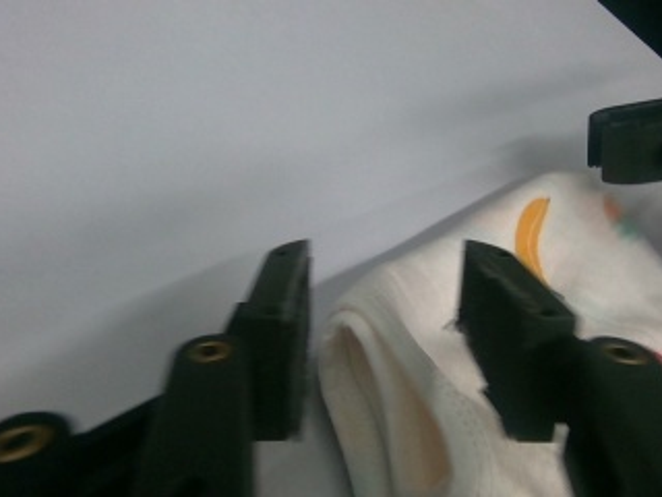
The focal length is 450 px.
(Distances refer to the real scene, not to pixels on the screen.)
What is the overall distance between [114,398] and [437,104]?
0.628 feet

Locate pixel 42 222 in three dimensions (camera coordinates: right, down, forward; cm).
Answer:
(-7.9, -0.7, 12.5)

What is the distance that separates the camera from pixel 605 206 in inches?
7.74

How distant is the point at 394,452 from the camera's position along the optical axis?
0.10 metres

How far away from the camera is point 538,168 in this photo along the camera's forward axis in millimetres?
225

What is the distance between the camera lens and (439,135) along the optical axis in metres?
0.21

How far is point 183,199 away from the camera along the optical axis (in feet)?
0.47

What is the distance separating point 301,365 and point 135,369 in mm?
53

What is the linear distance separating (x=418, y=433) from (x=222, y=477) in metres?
0.06

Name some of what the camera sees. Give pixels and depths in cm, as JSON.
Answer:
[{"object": "cloth", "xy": [572, 270], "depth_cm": 17.1}]

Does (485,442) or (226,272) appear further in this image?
(226,272)

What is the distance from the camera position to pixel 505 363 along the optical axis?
78mm

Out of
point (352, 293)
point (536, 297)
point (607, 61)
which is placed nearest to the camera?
point (536, 297)

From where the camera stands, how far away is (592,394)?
0.06 metres

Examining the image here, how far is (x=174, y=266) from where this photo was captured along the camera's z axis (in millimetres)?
131

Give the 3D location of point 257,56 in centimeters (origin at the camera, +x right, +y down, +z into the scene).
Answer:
(-3.2, -8.3, 19.6)

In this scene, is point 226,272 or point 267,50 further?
point 267,50

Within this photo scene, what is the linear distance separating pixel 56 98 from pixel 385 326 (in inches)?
5.06
